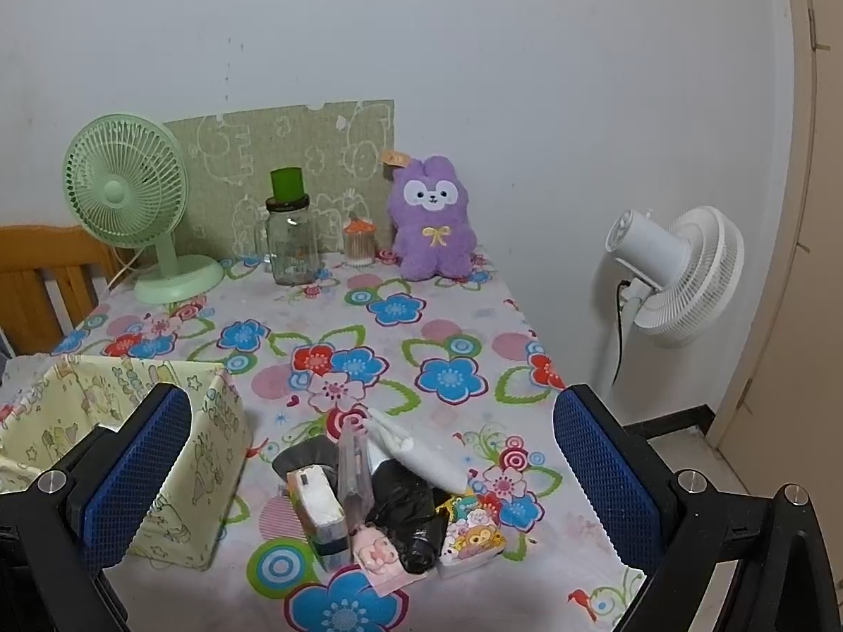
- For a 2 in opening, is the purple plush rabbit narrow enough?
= no
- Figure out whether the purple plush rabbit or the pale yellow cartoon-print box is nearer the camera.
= pale yellow cartoon-print box
